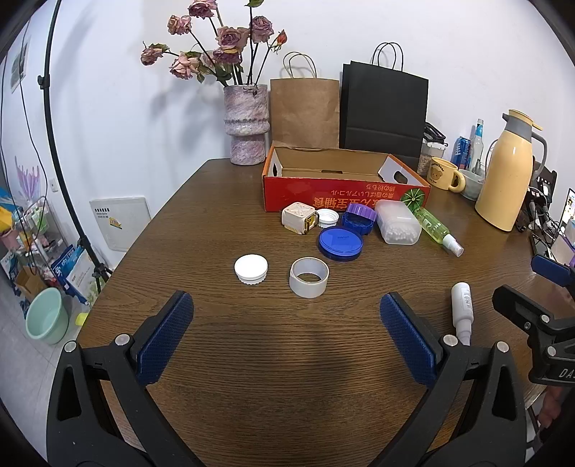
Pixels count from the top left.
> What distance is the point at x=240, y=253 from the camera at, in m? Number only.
0.308
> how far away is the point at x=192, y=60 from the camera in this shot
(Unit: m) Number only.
0.372
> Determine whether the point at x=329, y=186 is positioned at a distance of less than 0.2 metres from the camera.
No.
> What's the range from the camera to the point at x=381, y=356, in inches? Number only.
7.0
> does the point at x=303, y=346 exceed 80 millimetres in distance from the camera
Yes.
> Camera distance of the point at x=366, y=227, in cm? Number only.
33.0
